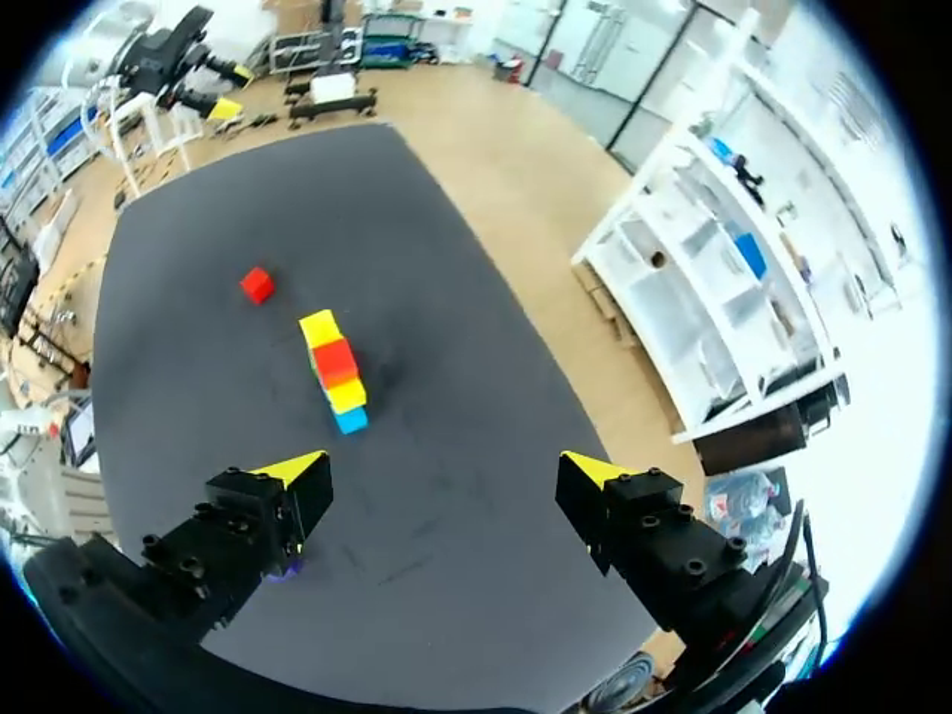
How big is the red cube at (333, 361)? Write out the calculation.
Real size ~ 3.4 cm
Edges: (327, 344), (342, 383)
Size in pixels = sqrt((342 - 327)**2 + (383 - 344)**2) = 42 px
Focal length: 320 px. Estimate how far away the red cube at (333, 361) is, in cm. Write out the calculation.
Depth = focal length * real size / size in pixels = 320 * 3.4 / 42 = 25.9 cm
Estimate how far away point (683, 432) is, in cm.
125.4
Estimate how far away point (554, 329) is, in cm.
139.3
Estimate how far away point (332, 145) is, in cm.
52.3
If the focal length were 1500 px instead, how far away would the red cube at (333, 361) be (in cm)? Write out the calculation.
Depth = focal length * real size / size in pixels = 1500 * 3.4 / 42 = 121.4 cm
